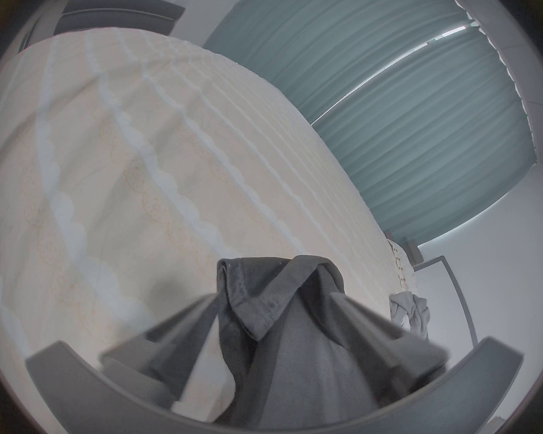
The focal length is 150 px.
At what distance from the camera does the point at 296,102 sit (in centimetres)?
119.3

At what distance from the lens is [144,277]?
6.9 centimetres

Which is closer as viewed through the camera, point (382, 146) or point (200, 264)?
point (200, 264)

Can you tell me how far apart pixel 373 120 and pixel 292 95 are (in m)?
0.741

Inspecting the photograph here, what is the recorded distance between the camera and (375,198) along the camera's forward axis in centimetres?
130.9

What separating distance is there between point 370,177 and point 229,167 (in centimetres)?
147.5

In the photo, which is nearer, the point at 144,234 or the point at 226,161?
the point at 144,234

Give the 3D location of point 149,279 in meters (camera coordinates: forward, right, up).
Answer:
(0.071, -0.071, -0.036)

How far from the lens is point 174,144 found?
125mm

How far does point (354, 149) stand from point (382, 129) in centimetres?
29.6

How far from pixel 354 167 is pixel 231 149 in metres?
1.401

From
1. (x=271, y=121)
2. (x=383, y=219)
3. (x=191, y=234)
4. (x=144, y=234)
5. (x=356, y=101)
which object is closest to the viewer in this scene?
(x=144, y=234)

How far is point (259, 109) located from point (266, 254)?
1.236 feet

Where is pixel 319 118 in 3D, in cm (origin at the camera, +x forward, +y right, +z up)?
(118.3, 41.4, 86.9)

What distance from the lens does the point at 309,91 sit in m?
1.098

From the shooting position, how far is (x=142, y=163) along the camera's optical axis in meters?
0.095

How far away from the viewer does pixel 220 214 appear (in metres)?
0.129

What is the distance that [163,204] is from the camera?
9.7 centimetres

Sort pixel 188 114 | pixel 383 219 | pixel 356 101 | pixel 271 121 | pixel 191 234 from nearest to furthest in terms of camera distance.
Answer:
pixel 191 234
pixel 188 114
pixel 271 121
pixel 356 101
pixel 383 219

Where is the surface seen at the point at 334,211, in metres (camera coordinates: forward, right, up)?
(0.357, 0.151, 0.013)

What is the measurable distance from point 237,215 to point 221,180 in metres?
0.040

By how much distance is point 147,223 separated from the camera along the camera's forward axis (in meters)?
0.084

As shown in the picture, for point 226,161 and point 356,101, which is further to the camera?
point 356,101
